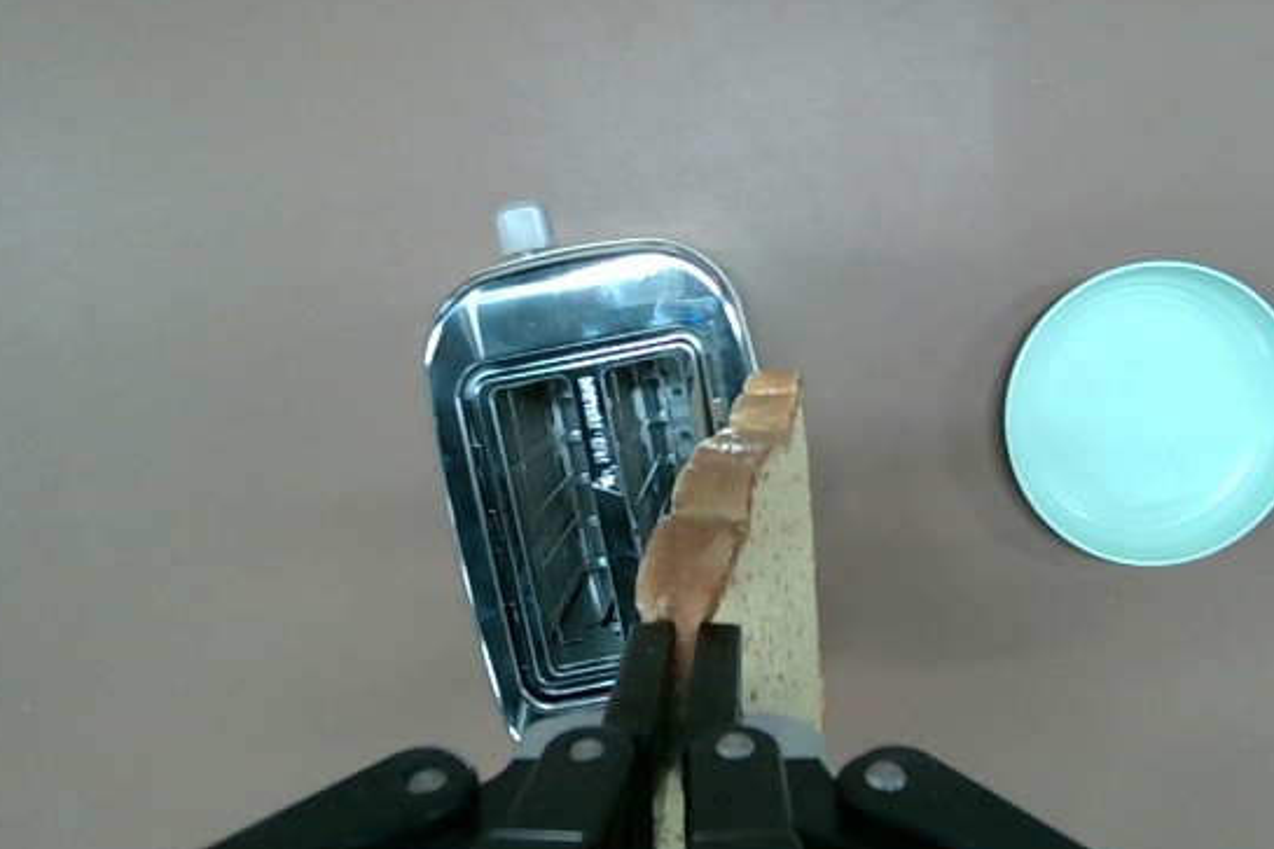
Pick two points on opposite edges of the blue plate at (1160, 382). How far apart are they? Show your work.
Actual span: about 19.8 cm
Edge pixels: (1157, 263), (1157, 564)
Span in the image = 564 - 263 = 301 px
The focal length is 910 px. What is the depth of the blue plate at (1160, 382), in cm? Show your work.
Distance = focal length * actual span / span in the image = 910 * 19.8 / 301 = 59.9 cm
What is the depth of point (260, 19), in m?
0.58
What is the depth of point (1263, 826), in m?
0.62
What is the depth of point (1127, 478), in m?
0.60
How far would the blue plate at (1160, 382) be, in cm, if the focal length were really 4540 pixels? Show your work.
Distance = focal length * actual span / span in the image = 4540 * 19.8 / 301 = 298.6 cm
